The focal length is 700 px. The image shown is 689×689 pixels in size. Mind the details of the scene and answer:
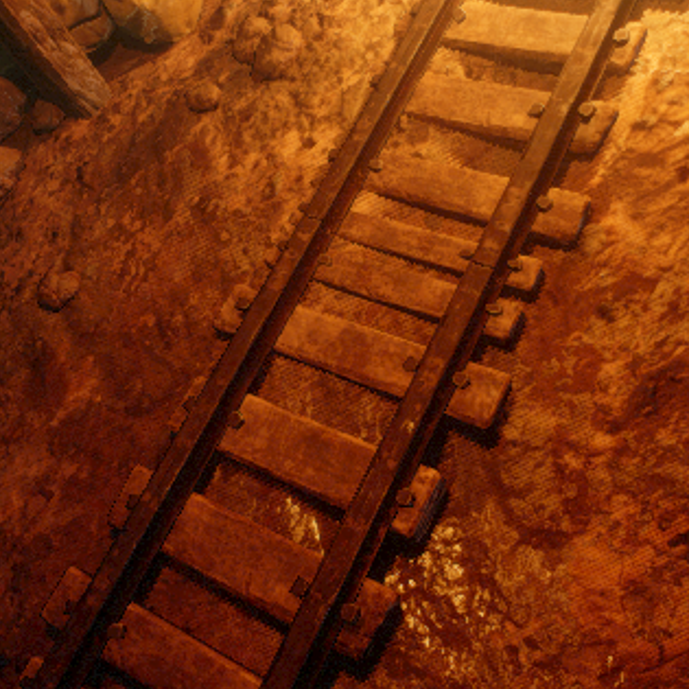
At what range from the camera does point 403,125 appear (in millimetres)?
3046

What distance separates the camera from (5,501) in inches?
111

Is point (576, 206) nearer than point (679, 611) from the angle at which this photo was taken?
No

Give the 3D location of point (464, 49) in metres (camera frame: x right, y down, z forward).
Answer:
(0.52, -1.27, 3.15)

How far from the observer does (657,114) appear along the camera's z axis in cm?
273

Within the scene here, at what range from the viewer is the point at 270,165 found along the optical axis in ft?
10.3

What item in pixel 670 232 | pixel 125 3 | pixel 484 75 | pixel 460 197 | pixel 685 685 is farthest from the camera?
pixel 125 3

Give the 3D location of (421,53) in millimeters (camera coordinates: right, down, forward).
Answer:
(333, -1245, 3138)

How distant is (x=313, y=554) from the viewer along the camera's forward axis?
2.28 meters

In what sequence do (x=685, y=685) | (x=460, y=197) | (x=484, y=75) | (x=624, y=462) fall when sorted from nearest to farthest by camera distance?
(x=685, y=685) → (x=624, y=462) → (x=460, y=197) → (x=484, y=75)

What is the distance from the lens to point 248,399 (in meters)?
2.61

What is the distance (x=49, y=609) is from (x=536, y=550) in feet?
5.60

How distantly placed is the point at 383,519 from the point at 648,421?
3.03ft

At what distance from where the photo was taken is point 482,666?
6.90 ft

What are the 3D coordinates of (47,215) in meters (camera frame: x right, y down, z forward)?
(-1.46, -0.62, 3.52)

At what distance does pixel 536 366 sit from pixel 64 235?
7.59ft

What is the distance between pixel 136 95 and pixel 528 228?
223 cm

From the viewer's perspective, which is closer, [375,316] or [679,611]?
[679,611]

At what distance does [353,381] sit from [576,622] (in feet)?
3.61

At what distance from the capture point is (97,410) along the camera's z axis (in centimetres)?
293

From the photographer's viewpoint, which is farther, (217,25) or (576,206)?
(217,25)

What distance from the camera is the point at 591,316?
8.31 feet

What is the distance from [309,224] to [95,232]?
1.19m
